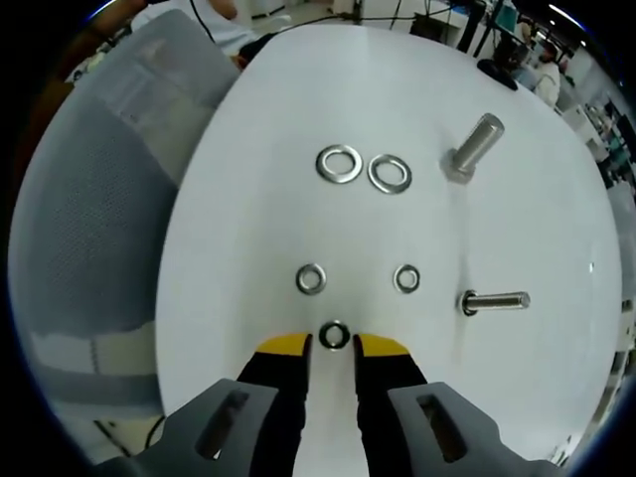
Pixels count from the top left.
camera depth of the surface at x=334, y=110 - 16.9cm.
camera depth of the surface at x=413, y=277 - 12.9cm.
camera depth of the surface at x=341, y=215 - 14.1cm.
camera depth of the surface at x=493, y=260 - 12.9cm.
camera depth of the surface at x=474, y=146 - 11.2cm.
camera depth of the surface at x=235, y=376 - 11.5cm.
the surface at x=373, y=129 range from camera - 16.2cm.
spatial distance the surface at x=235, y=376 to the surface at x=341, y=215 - 13.5cm.
